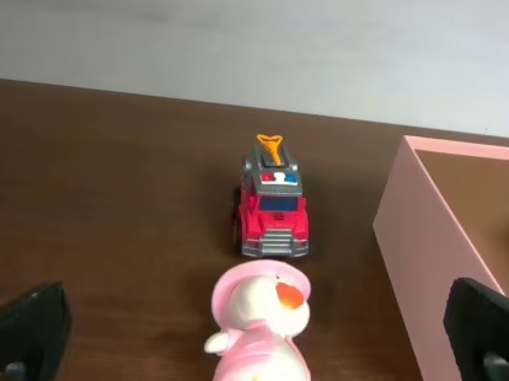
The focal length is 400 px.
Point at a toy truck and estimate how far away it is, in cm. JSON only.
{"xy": [268, 204], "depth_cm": 31.6}
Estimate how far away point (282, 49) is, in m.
0.585
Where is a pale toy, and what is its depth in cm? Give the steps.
Location: (263, 288)
Opposite edges: (215, 320), (307, 320)
Apparent span = 307 - 215 = 92 px
Physical span: about 5.9 cm
Depth = focal length * physical span / apparent span = 400 * 5.9 / 92 = 25.7 cm
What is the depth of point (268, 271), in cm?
26.9
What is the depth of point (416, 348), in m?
0.282
